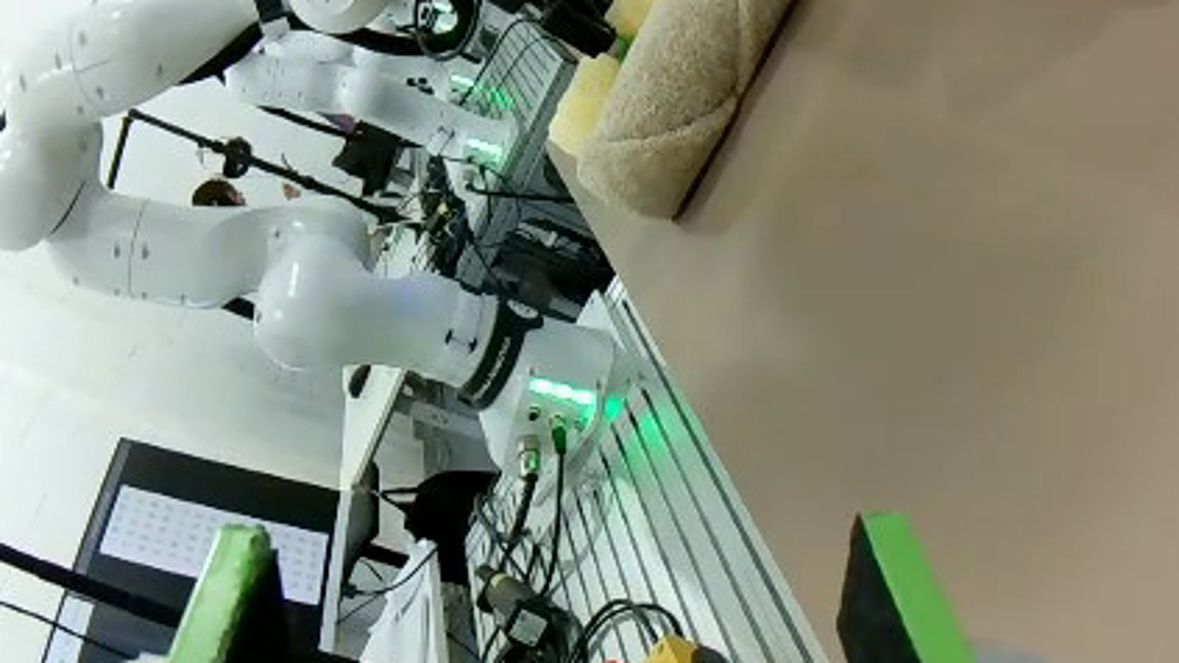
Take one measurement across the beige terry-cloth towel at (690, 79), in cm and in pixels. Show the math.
True size ≈ 8.7 cm
Edges: (630, 49), (737, 103)
Apparent size = √((737 − 630)² + (103 − 49)²) = 120 px
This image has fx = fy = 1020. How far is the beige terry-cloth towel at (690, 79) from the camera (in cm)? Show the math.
Depth = focal length × true size / apparent size = 1020 × 8.7 / 120 = 74.0 cm
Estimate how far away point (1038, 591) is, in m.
0.328
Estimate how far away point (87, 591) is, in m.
0.708
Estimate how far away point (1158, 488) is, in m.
0.298
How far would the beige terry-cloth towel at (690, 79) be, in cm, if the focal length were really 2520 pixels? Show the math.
Depth = focal length × true size / apparent size = 2520 × 8.7 / 120 = 182.7 cm
